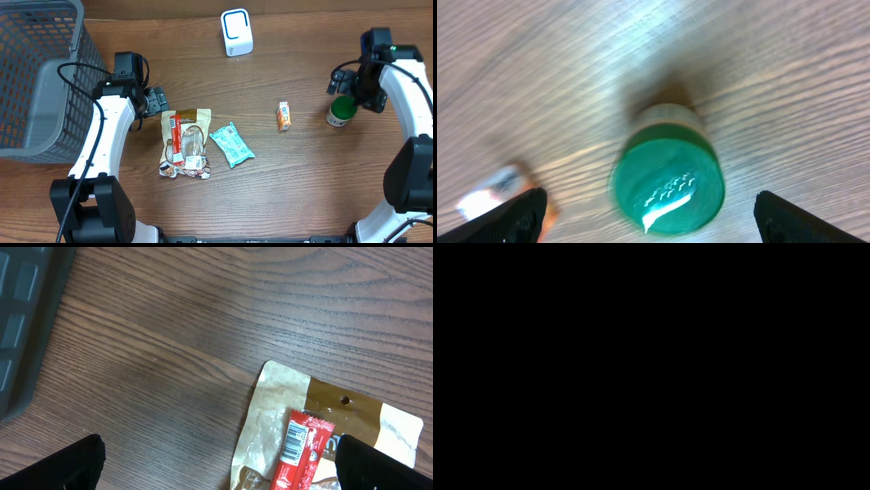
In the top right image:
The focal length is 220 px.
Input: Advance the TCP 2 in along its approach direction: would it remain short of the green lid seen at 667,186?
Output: no
